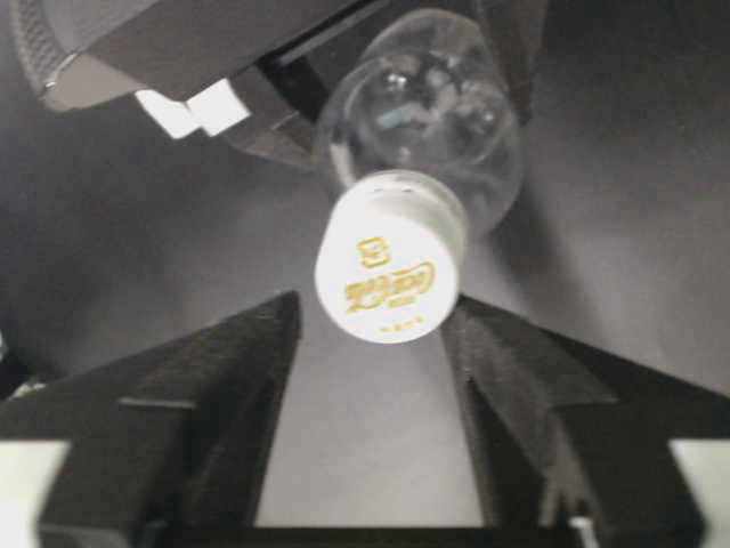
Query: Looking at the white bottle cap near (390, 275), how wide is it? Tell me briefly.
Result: In reality, the white bottle cap near (390, 275) is 3.0 centimeters wide.
